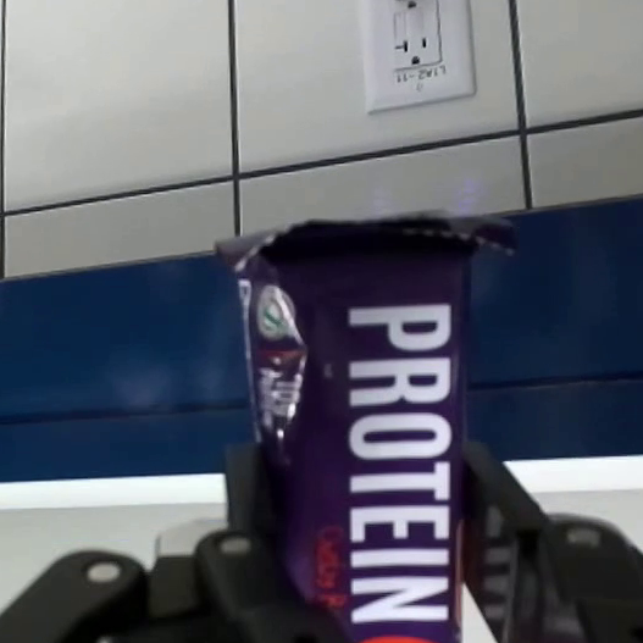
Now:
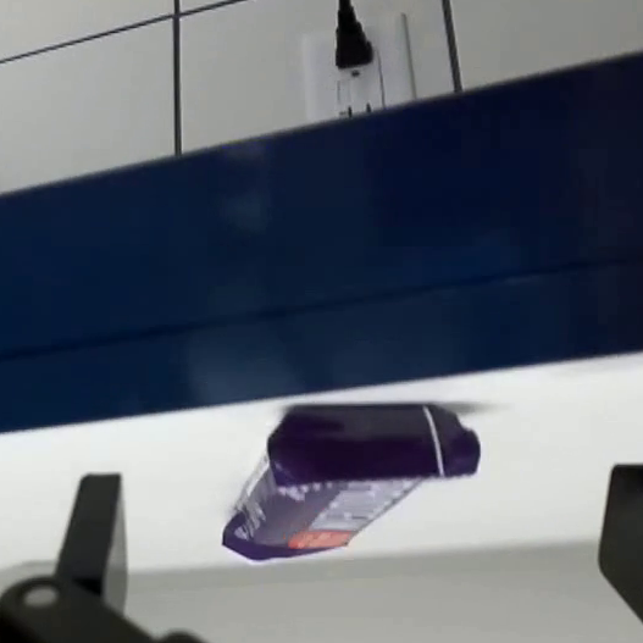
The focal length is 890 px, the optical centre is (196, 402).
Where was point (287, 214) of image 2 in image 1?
hidden
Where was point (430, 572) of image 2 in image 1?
hidden
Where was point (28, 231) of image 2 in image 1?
[159, 297]
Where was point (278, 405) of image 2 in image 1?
hidden
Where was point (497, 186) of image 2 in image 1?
[565, 295]
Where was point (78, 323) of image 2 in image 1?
[207, 385]
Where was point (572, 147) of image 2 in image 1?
[631, 266]
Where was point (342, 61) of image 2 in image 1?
out of view
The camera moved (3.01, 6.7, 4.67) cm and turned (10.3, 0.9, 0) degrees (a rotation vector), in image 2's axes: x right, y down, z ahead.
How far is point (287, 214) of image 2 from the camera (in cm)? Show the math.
In image 1: hidden, so can't triangulate
Depth ≈ 22.7 cm
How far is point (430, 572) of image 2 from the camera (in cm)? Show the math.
In image 1: hidden, so can't triangulate
Depth ≈ 48.4 cm
